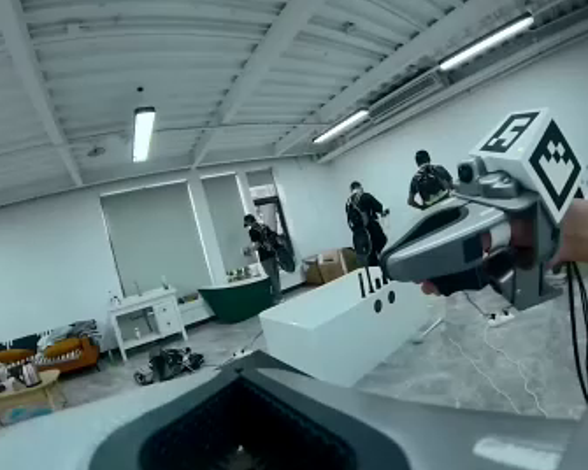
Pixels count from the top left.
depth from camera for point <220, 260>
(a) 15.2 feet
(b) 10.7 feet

a

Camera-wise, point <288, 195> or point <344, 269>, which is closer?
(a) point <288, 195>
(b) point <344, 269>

b

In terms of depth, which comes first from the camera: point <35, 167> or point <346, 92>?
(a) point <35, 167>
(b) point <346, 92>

a

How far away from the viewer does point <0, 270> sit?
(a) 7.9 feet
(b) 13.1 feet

a

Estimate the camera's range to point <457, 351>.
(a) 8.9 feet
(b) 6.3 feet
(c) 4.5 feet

b

